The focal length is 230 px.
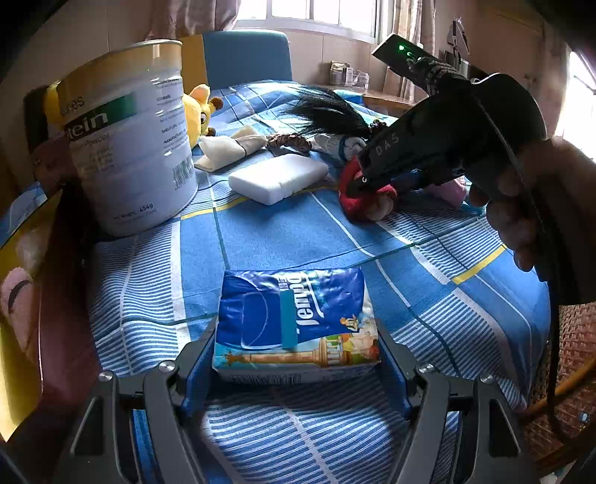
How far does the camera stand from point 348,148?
0.803ft

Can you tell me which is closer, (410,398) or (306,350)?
(410,398)

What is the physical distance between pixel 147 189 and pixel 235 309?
141 mm

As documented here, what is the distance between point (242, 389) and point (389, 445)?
0.073 meters

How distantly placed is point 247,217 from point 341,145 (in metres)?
0.155

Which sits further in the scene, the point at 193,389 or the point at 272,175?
the point at 272,175

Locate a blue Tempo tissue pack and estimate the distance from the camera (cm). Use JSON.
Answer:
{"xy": [294, 319], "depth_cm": 9.5}

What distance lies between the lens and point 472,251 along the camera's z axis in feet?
0.551

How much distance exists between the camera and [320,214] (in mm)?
196

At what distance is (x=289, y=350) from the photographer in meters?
0.087

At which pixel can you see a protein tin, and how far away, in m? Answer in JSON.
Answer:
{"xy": [134, 137], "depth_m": 0.122}

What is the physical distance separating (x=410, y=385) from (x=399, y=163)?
11.4cm

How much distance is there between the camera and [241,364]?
8.4 cm

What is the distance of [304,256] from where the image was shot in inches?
6.29

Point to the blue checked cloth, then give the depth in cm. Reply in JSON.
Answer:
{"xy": [291, 234], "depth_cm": 17.6}

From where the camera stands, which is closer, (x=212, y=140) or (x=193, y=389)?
(x=193, y=389)

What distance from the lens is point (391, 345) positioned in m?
0.087

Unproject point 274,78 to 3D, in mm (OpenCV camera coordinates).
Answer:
(-91, -767, 739)

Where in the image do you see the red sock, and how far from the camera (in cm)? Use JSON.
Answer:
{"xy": [357, 205], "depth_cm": 19.4}

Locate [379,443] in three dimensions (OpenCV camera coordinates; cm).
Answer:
(3.5, 7.8, 6.9)

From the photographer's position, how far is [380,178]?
0.141 metres

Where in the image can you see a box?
(22, 298)
